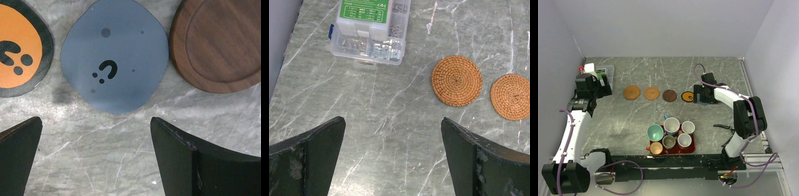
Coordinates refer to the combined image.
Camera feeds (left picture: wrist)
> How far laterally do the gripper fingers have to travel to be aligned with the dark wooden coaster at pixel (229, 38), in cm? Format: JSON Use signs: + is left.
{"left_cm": -10}
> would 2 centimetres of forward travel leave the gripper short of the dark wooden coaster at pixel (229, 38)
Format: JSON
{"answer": true}
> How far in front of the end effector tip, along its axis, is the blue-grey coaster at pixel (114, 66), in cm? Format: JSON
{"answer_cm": 3}
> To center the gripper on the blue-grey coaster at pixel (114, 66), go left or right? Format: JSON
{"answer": "right"}
